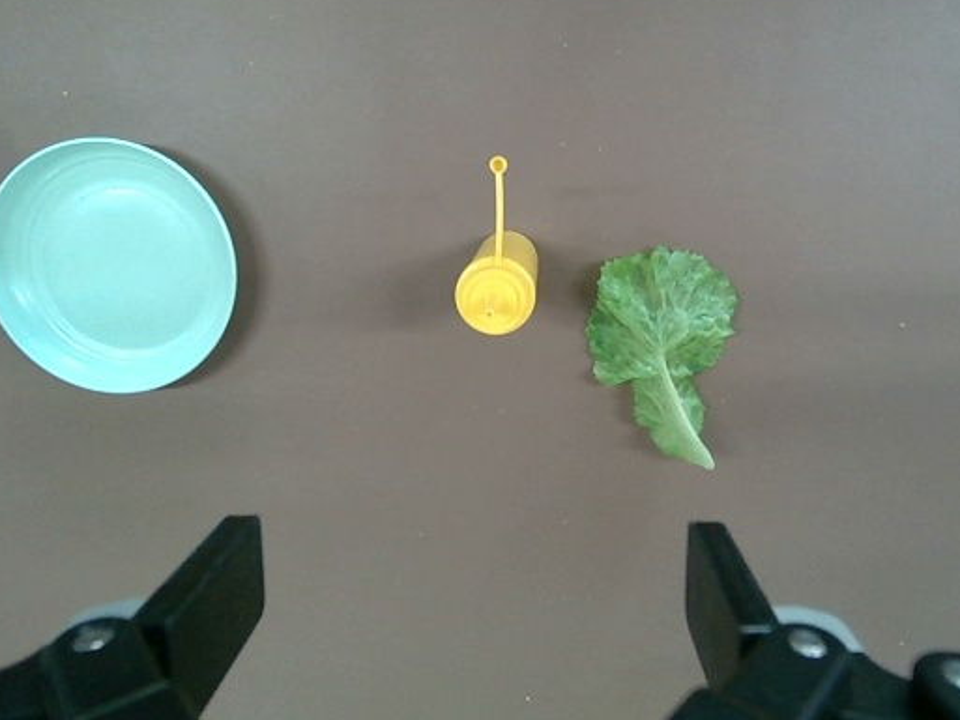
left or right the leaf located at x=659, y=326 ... Right.
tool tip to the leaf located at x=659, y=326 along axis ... 388 millimeters.
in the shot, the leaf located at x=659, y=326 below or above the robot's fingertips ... Above.
